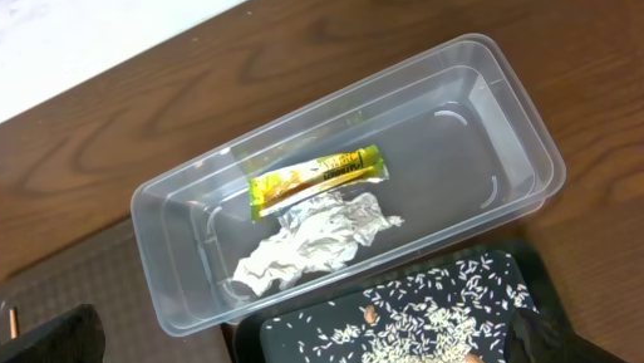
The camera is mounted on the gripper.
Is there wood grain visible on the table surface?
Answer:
Yes, there is.
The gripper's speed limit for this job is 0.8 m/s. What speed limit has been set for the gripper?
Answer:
The gripper's speed limit is 0.8 m/s.
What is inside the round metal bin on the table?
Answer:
The bin is not round metal; it is a rectangular see-through plastic one, holding a shiny packet and a crumpled white piece.
What is the depth value of the spot at pixel column 512, row 40 (cm)? Return JSON.
Answer:
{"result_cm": 40.8}
Could you estimate how far the yellow-green foil wrapper at column 315, row 175 is from the camera (cm)? Return JSON.
Answer:
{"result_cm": 39.2}
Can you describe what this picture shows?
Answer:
A transparent plastic container holding a yellow packet and a crumpled white wad sits on a brown wooden table, beside a black tray scattered with pale grains, with dark gripper tips at the lower corners.
What is the distance between the camera and the flat black tray at column 276, row 358 (cm)? Return JSON.
Answer:
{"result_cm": 38.9}
